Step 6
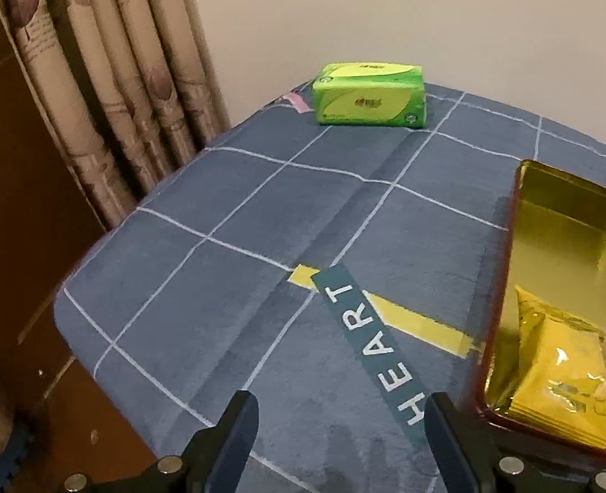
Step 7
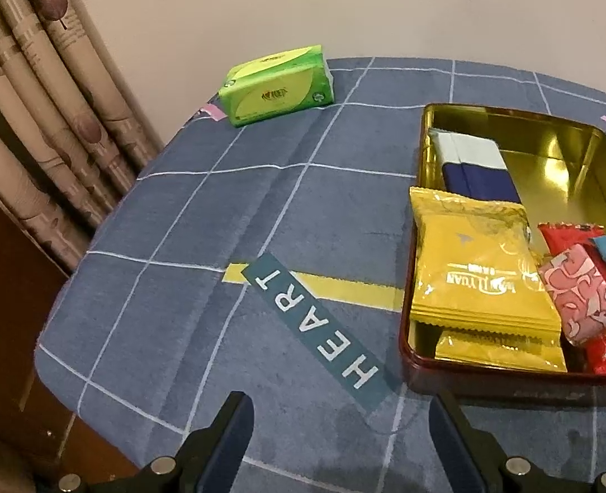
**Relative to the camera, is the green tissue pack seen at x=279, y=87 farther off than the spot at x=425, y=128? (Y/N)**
Y

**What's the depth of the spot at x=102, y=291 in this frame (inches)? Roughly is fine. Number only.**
12

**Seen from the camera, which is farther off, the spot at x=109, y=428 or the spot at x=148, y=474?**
spot at x=109, y=428

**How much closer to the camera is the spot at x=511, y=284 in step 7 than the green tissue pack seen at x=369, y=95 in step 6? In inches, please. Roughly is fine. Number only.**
10

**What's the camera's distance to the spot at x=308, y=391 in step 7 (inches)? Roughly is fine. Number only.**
8

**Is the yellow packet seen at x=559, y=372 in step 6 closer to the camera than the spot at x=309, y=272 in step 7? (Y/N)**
Y

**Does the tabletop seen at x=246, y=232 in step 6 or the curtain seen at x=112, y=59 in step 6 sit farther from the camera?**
curtain

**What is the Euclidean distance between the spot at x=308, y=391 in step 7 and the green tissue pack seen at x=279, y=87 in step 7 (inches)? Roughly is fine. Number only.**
14

